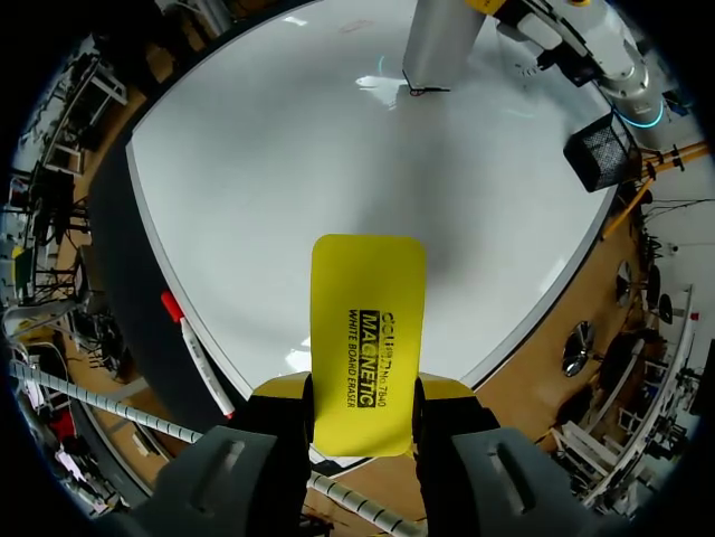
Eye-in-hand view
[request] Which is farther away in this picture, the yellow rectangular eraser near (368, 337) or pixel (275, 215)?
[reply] Pixel (275, 215).
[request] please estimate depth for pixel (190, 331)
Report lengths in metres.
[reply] Around 0.195 m.
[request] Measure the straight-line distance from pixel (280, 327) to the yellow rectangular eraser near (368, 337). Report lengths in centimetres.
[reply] Around 13.2 cm.
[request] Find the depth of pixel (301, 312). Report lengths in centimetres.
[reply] Around 19.7 cm.
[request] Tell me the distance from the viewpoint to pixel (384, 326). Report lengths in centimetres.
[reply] Around 9.2 cm.
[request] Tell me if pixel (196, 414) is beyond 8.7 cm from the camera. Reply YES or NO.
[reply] YES.
